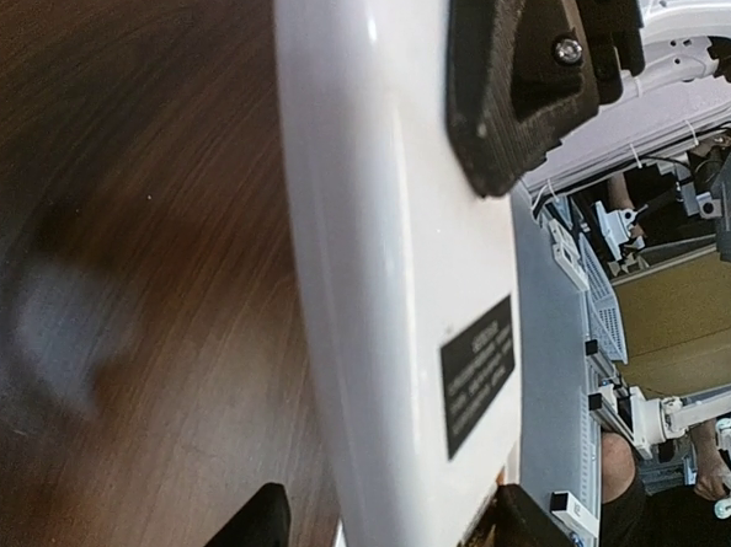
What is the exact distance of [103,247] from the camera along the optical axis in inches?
7.59

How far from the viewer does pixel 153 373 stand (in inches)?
7.57

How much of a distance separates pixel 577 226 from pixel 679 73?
0.77m

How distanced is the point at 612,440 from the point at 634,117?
1.933 ft

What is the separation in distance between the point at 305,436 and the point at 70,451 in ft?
0.46

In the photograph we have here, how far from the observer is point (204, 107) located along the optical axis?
0.27 m

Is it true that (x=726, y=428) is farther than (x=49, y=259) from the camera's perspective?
Yes

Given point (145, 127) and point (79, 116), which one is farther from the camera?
point (145, 127)

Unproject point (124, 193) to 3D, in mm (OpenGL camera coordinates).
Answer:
(-139, 47, -210)

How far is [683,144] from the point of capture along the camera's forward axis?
532mm

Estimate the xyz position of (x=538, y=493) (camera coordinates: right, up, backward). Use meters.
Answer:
(0.204, -0.262, -0.415)

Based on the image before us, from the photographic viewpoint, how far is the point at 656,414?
73.8 centimetres

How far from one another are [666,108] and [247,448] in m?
0.74

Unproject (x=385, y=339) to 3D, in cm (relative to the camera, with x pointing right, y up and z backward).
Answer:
(0.2, -0.7, -4.5)

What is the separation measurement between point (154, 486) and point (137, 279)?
10.8 centimetres

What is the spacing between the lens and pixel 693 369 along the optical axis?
1939 millimetres

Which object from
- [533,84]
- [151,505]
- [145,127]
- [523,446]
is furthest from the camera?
[523,446]

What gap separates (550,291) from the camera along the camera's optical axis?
634mm

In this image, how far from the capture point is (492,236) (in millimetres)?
68

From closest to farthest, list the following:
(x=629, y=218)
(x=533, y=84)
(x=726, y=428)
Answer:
(x=533, y=84)
(x=726, y=428)
(x=629, y=218)

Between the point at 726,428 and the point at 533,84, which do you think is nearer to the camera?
the point at 533,84

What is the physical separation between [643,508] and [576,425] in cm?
42.1

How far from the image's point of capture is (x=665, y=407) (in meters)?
0.74
